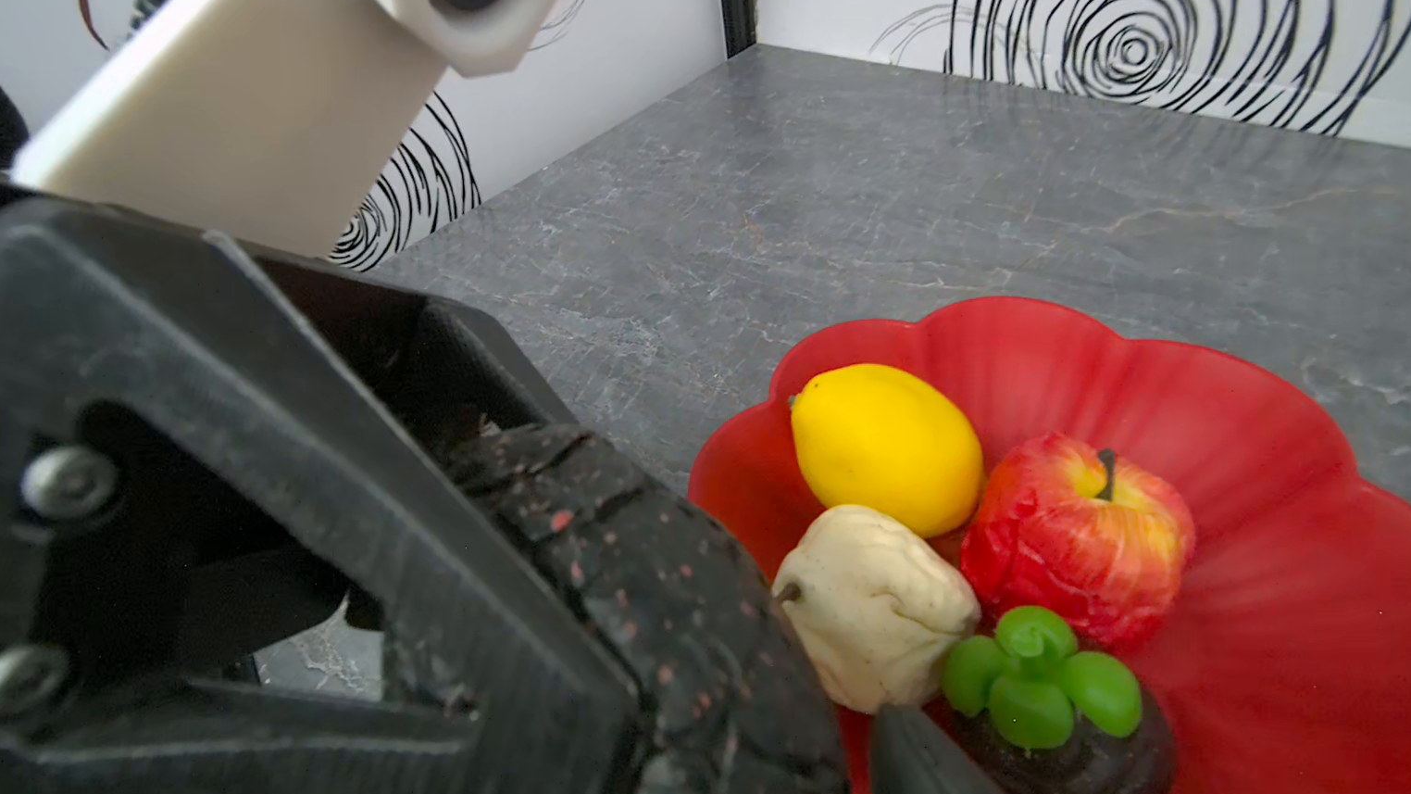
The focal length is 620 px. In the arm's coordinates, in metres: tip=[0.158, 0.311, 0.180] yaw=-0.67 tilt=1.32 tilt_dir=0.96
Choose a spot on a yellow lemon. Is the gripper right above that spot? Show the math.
Yellow lemon: at (883, 437)
Where the gripper would land: (637, 736)
Gap right in the picture ≈ 0.079 m
Gap up in the picture ≈ 0.139 m
Picture right, in the arm's axes = (cos(yaw), sin(yaw)) = (cos(-0.67), sin(-0.67)) = (0.784, -0.621)
Picture up, in the arm's axes = (-sin(yaw), cos(yaw)) = (0.621, 0.784)
Move = gap right × picture right + gap up × picture up = 0.079 × (0.784, -0.621) + 0.139 × (0.621, 0.784) = (0.148, 0.060) m
Goal = tip + move = (0.158, 0.311) + (0.148, 0.060) = (0.306, 0.371) m
Length of the move = √(0.148² + 0.060²) = 0.160 m
Lined up (within 0.02 m)? 0.160 ≥ 0.02, so no
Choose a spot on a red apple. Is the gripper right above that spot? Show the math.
Red apple: at (1081, 534)
Where the gripper would land: (637, 736)
Gap right in the picture ≈ 0.127 m
Gap up in the picture ≈ 0.084 m
Picture right, in the arm's axes = (cos(yaw), sin(yaw)) = (cos(-0.67), sin(-0.67)) = (0.784, -0.621)
Picture up, in the arm's axes = (-sin(yaw), cos(yaw)) = (0.621, 0.784)
Move = gap right × picture right + gap up × picture up = 0.127 × (0.784, -0.621) + 0.084 × (0.621, 0.784) = (0.152, -0.013) m
Goal = tip + move = (0.158, 0.311) + (0.152, -0.013) = (0.310, 0.298) m
Length of the move = √(0.152² + (-0.013)²) = 0.153 m
Lined up (within 0.02 m)? 0.153 ≥ 0.02, so no
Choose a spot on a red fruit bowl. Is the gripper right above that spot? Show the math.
Red fruit bowl: at (1341, 661)
Where the gripper would land: (637, 736)
Gap right in the picture ≈ 0.203 m
Gap up in the picture ≈ 0.058 m
Picture right, in the arm's axes = (cos(yaw), sin(yaw)) = (cos(-0.67), sin(-0.67)) = (0.784, -0.621)
Picture up, in the arm's axes = (-sin(yaw), cos(yaw)) = (0.621, 0.784)
Move = gap right × picture right + gap up × picture up = 0.203 × (0.784, -0.621) + 0.058 × (0.621, 0.784) = (0.195, -0.081) m
Goal = tip + move = (0.158, 0.311) + (0.195, -0.081) = (0.353, 0.230) m
Length of the move = √(0.195² + (-0.081)²) = 0.211 m
Lined up (within 0.02 m)? 0.211 ≥ 0.02, so no
